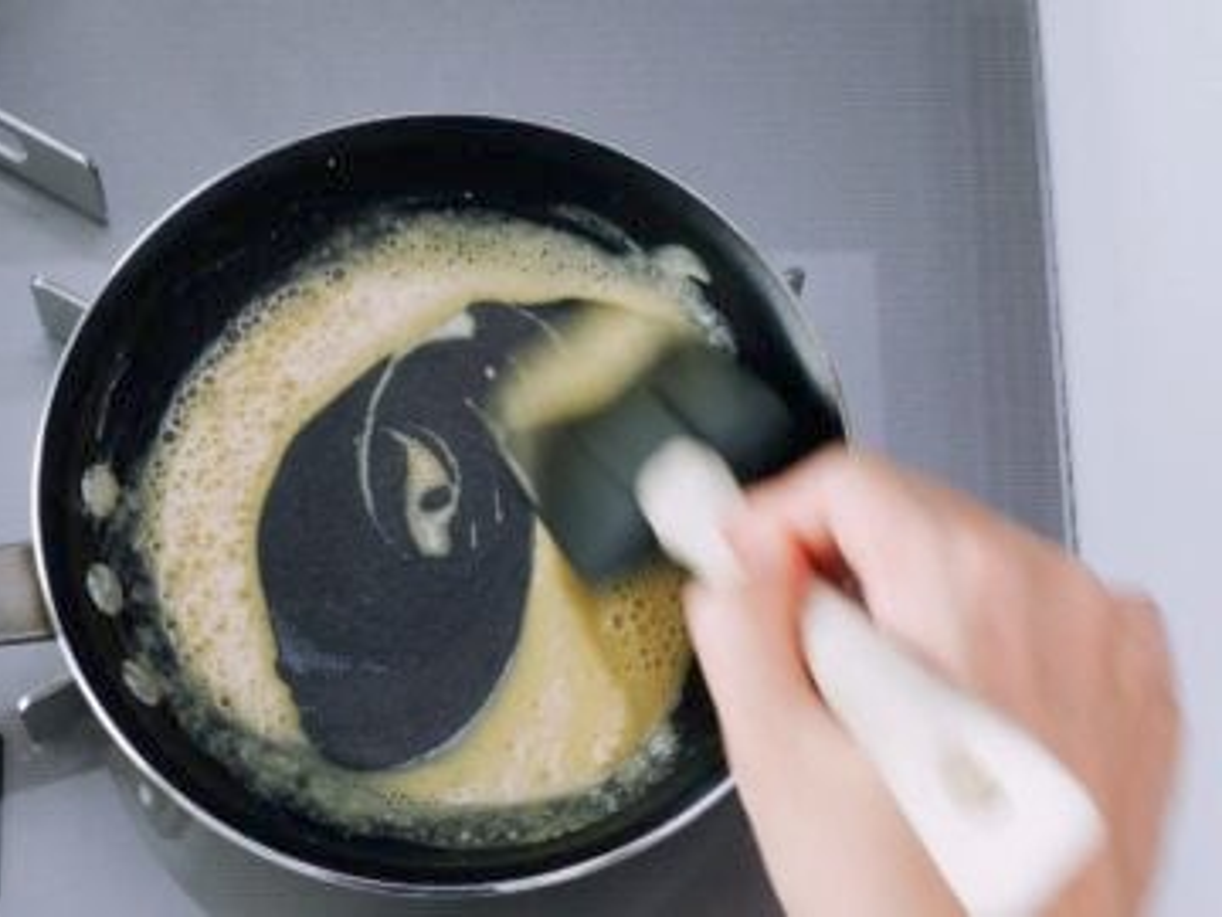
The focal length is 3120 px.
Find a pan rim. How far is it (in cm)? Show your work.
Position in the image: (249, 840)
Endpoints: (283, 867), (548, 127)
Apparent size = √((548 - 283)² + (867 - 127)²) = 786 px
Real size ≈ 24.5 cm
Depth = focal length · real size / apparent size = 3120 · 24.5 / 786 = 97.3 cm
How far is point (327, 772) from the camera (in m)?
0.990
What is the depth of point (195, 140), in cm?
105.5
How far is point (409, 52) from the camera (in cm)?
106.2
